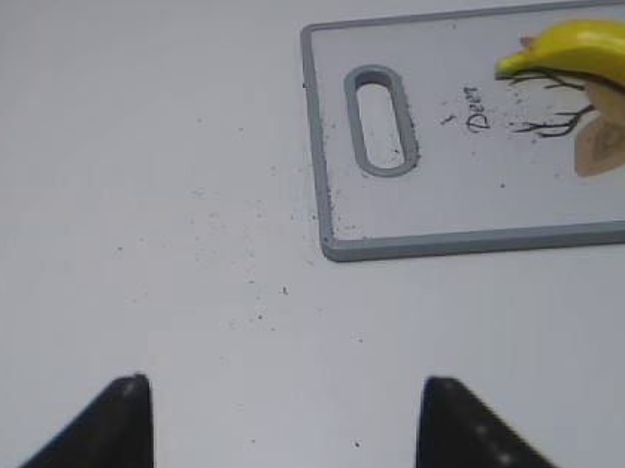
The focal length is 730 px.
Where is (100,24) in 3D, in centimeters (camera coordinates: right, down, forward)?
(-16.9, -16.7, 57.9)

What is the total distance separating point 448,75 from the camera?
517mm

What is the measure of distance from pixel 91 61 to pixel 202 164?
148 mm

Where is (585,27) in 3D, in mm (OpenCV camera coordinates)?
(179, -136, 498)

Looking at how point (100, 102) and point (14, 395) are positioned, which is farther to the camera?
point (100, 102)

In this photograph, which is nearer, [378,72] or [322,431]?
[322,431]

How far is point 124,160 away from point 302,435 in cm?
22.7

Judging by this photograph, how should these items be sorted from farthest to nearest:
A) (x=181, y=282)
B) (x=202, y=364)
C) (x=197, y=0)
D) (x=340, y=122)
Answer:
(x=197, y=0), (x=340, y=122), (x=181, y=282), (x=202, y=364)

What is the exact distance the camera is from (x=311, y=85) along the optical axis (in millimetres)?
516

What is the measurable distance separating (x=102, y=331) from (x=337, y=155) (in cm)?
18.3

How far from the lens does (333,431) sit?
35.4cm

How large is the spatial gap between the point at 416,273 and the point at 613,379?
11.1 centimetres

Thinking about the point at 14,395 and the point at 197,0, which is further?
the point at 197,0

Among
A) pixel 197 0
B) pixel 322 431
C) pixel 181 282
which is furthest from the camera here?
pixel 197 0

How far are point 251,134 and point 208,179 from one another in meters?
0.048

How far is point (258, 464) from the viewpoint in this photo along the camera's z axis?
0.344 metres

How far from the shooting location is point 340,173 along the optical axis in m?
0.459

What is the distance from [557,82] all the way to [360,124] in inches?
5.43

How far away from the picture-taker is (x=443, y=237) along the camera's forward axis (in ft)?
1.388

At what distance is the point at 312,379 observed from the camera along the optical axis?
373 millimetres

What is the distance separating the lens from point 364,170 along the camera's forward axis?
460mm

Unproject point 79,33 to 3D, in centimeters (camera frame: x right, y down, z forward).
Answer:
(-18.4, -15.9, 57.3)

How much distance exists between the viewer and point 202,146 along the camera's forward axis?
48.6cm
